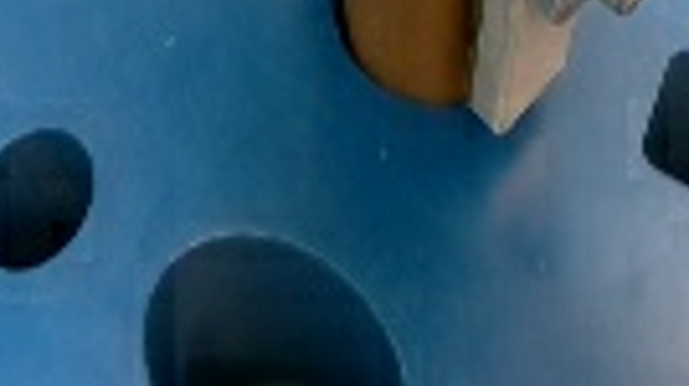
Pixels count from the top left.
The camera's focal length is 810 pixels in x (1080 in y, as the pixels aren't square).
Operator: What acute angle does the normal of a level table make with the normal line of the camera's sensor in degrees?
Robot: 31
